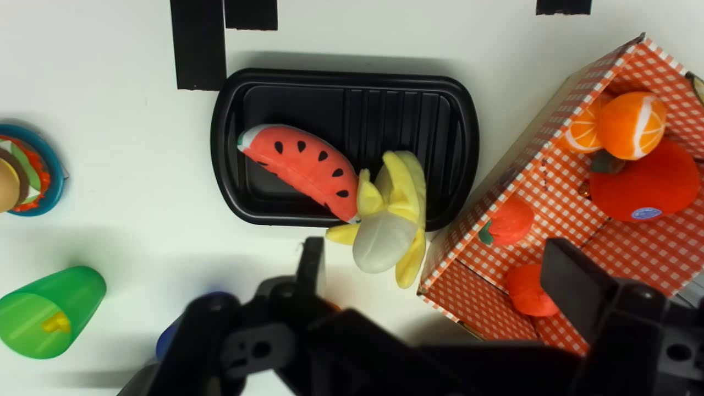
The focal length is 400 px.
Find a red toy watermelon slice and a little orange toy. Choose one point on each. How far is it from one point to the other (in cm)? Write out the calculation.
Red toy watermelon slice: at (294, 154), depth: about 37.0 cm
Little orange toy: at (631, 116), depth: about 31.3 cm
Gap across the image: about 27.1 cm
Depth gap = 37.0 - 31.3 = 5.7 cm
Distance = sqrt(gap across the image^2 + depth gap^2) = sqrt(27.1^2 + 5.7^2) = 27.7 cm
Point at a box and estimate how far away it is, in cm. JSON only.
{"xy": [649, 252], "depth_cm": 37.5}
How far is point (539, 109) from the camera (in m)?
0.400
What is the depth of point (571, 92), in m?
0.340
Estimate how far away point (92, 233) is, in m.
0.454
